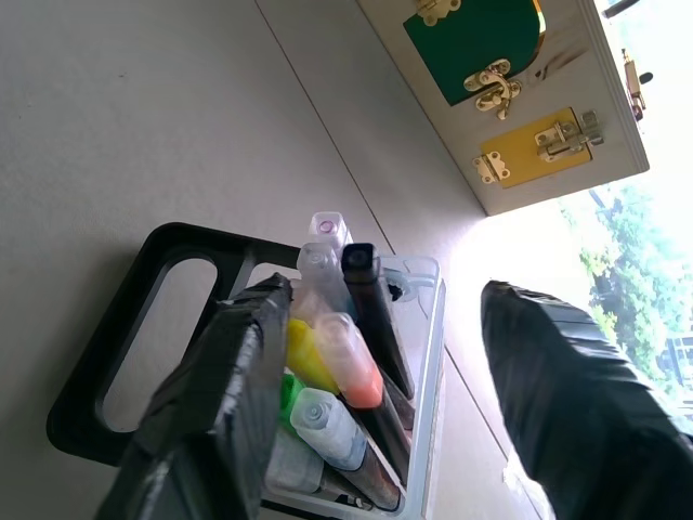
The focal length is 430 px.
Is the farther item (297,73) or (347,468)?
(297,73)

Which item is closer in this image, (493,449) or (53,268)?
(53,268)

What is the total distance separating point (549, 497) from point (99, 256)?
14.0 cm

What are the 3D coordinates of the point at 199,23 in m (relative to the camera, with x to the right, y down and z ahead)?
(-0.065, -0.109, 0.196)

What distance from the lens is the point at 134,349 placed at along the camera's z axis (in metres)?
0.134

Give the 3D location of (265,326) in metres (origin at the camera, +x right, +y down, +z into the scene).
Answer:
(-0.014, 0.013, 0.080)

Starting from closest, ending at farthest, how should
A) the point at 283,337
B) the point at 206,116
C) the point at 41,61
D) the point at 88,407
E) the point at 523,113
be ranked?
1. the point at 283,337
2. the point at 88,407
3. the point at 41,61
4. the point at 206,116
5. the point at 523,113

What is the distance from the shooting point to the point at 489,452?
272mm

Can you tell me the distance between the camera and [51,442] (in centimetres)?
11.5

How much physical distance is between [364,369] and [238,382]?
44 millimetres

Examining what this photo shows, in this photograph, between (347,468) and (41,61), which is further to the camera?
(41,61)

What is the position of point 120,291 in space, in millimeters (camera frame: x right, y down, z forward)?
(-70, 10, 134)

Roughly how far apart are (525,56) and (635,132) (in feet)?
0.304

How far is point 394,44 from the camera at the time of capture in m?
0.298

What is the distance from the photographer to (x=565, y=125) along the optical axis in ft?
0.973

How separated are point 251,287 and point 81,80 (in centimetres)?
11.1

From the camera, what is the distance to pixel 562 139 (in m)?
0.304

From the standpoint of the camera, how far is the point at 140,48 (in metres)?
0.169

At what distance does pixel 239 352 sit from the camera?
0.218 feet

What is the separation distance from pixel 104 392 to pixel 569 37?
30.3 centimetres

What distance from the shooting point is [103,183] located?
0.480 feet

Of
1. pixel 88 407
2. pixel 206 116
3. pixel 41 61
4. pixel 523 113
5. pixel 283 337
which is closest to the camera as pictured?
pixel 283 337
